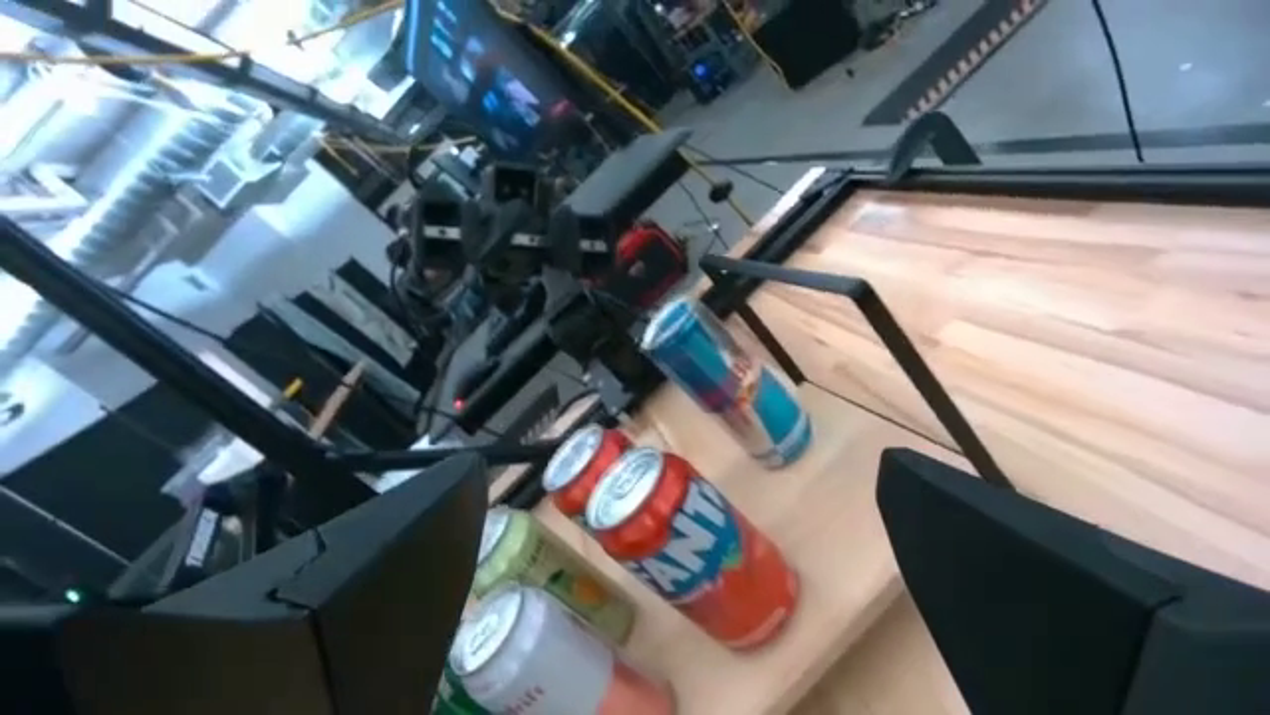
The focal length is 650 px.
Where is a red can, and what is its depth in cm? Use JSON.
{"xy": [667, 527], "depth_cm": 32.1}
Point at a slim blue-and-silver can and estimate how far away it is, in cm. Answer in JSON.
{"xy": [739, 388], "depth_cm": 43.4}
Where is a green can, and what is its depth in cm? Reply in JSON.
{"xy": [526, 557], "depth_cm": 42.2}
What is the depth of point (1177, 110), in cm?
189.7
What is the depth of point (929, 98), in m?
3.032
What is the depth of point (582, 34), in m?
4.703
